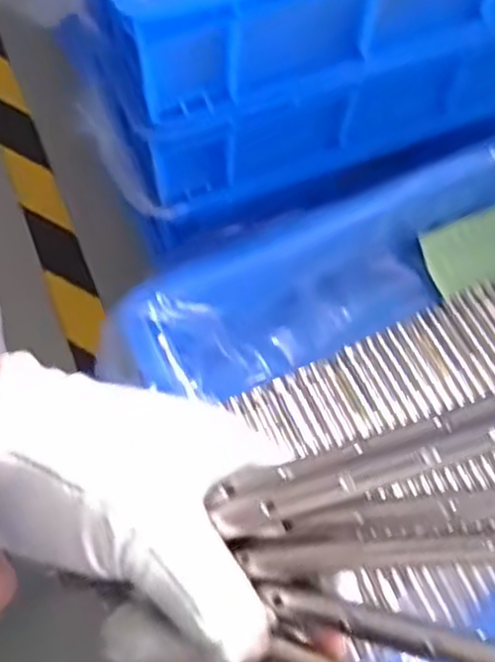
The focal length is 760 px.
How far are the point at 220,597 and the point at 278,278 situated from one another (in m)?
0.364

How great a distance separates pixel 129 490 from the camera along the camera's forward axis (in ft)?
0.721

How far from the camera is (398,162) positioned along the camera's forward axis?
0.613 meters

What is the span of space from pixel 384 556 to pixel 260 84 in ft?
1.062

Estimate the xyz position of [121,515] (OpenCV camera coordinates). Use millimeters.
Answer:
(-34, 48, 210)

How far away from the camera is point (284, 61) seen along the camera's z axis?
45.1 cm

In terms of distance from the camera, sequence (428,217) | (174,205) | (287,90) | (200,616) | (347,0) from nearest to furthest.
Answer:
(200,616) < (347,0) < (287,90) < (174,205) < (428,217)

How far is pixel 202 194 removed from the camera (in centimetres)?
55.7

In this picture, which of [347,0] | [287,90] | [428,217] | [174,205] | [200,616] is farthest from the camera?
[428,217]

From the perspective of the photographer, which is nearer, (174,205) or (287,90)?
(287,90)

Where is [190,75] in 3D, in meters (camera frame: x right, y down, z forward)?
(-0.033, -0.150, 0.430)

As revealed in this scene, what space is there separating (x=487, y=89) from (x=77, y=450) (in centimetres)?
48.1

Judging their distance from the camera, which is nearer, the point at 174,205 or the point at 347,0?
the point at 347,0

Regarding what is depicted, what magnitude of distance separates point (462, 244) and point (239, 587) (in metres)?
0.480

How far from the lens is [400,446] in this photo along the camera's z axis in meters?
0.219

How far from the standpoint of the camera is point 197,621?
21.5cm

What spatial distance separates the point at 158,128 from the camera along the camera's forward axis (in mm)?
459

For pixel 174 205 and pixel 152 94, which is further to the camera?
pixel 174 205

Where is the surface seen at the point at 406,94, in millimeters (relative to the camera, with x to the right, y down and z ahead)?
(117, -174, 540)

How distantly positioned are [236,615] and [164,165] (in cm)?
35.2

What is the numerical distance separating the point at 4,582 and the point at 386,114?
1.487ft

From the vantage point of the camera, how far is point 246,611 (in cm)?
22.1

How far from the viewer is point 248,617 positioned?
0.221 m
